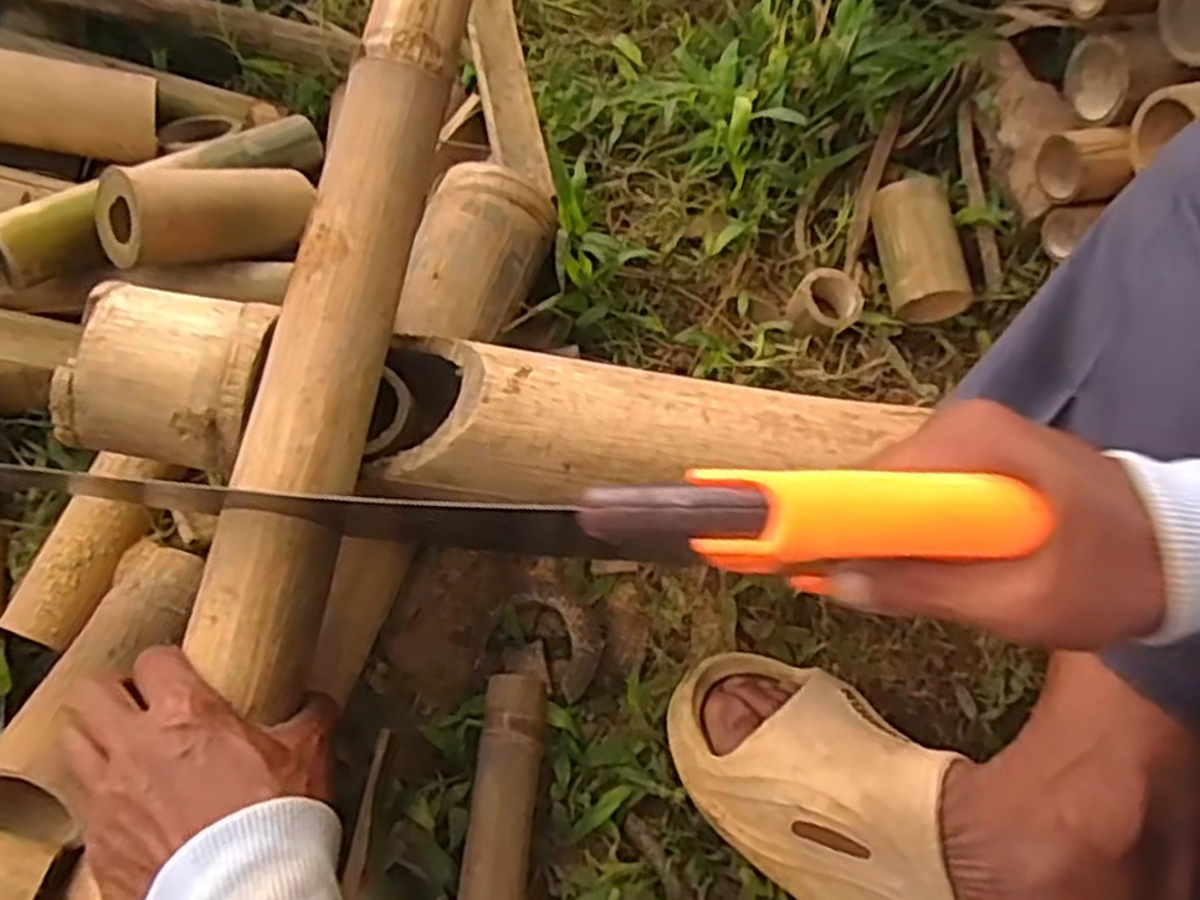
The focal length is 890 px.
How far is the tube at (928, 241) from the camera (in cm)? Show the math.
Opposite edges: (899, 180), (938, 323)
Physical span ≈ 11.2 cm
Span in the image = √((938 − 899)² + (323 − 180)²) = 148 px
Depth = focal length × physical span ÷ span in the image = 890 × 11.2 ÷ 148 = 67.4 cm
